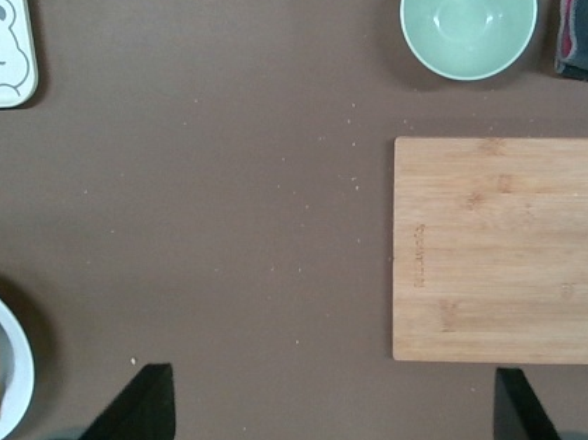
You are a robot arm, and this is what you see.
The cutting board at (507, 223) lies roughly 40.9 centimetres from the fingertips.
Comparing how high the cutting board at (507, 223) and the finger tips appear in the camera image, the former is higher.
